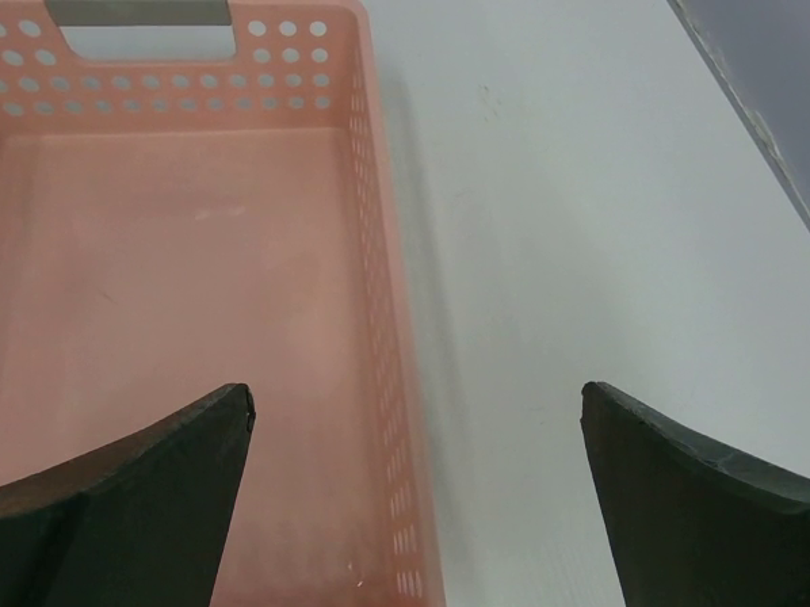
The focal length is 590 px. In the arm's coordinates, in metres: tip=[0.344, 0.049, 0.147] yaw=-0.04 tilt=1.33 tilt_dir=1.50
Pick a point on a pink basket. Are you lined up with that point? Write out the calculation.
Pink basket: at (125, 240)
Going straight down, the gripper lands at: (393, 460)
Offset right in the picture ≈ -0.140 m
Offset up in the picture ≈ 0.122 m
Picture right, in the arm's axes = (cos(yaw), sin(yaw)) = (cos(-0.04), sin(-0.04)) = (0.999, -0.040)
Picture up, in the arm's axes = (-sin(yaw), cos(yaw)) = (0.040, 0.999)
Move = offset right × picture right + offset up × picture up = -0.140 × (0.999, -0.040) + 0.122 × (0.040, 0.999) = (-0.135, 0.127) m
New position = tip + move = (0.344, 0.049) + (-0.135, 0.127) = (0.209, 0.176) m
Distance to move = √((-0.135)² + 0.127²) = 0.185 m
Lined up (within 0.02 m)? 0.185 ≥ 0.02, so no
